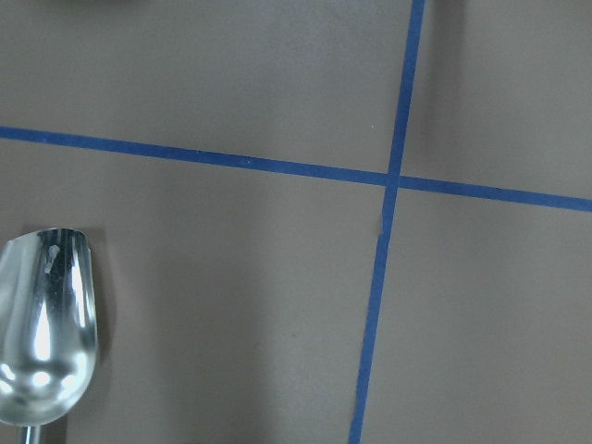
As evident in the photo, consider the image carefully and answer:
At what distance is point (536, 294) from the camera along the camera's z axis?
354 millimetres

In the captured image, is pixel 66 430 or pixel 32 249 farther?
pixel 66 430

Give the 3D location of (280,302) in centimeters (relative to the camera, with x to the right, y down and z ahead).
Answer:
(-1.4, 6.9, 35.7)

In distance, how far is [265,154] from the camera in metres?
0.35

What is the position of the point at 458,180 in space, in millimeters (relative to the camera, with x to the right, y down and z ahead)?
(132, -33, 350)

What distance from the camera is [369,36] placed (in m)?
0.34

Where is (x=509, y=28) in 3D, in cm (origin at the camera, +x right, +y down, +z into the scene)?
(17.0, -15.5, 34.3)

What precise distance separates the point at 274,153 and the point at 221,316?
14.3cm

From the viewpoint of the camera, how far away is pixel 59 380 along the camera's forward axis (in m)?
0.34

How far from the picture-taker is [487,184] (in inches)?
13.76

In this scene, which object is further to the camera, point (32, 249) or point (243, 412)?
point (243, 412)

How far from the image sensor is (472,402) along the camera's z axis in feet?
1.18

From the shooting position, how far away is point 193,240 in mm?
355

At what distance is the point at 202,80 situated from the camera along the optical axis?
0.35 meters

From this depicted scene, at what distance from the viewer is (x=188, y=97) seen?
1.144ft

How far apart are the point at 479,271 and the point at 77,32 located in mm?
383

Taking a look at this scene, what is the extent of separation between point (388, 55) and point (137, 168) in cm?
22.5

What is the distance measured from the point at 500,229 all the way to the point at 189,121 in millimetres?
271

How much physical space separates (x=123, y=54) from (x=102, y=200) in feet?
0.40

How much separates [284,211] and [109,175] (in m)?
0.15
